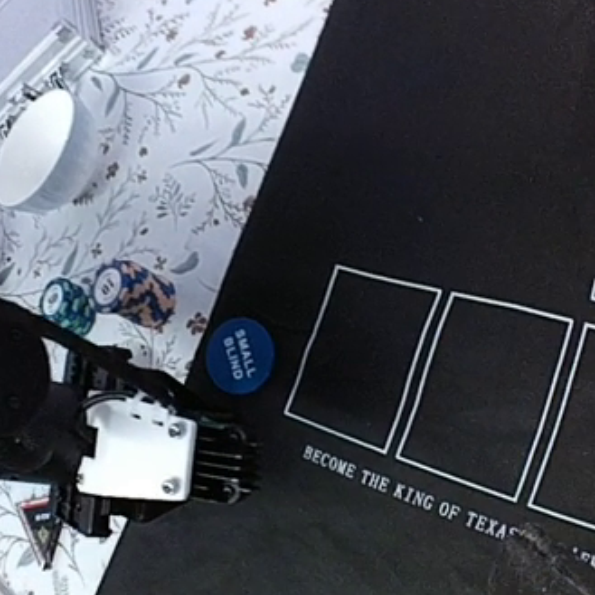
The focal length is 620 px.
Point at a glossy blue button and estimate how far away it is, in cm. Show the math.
Pixel: (241, 351)
Edge pixels: (240, 319), (240, 393)
Size in the image = 393 - 319 = 74 px
Actual size ≈ 4.7 cm
Depth = focal length * actual size / size in the image = 620 * 4.7 / 74 = 39.4 cm
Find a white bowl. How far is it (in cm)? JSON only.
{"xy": [49, 158], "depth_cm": 53.9}
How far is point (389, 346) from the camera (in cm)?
33.6
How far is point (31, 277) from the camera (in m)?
0.580
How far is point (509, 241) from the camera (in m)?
0.313
